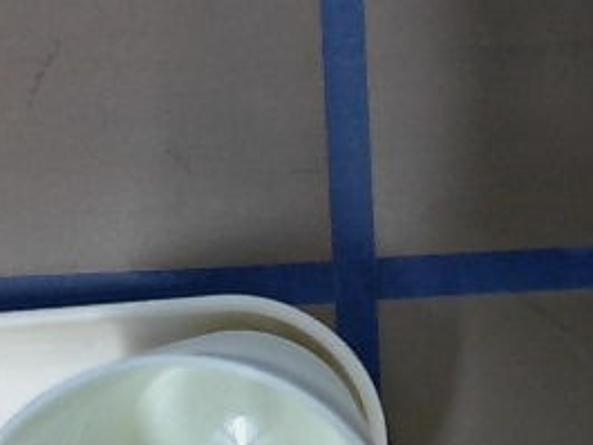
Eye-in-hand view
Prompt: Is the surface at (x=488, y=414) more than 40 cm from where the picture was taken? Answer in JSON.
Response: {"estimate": false}

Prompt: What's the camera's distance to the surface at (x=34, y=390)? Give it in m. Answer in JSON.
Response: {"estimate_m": 0.246}

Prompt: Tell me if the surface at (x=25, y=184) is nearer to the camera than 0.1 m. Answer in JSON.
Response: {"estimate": false}

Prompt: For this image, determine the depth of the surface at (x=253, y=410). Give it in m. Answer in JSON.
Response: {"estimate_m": 0.242}

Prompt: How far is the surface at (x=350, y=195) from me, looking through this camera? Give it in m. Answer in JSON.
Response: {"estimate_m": 0.240}

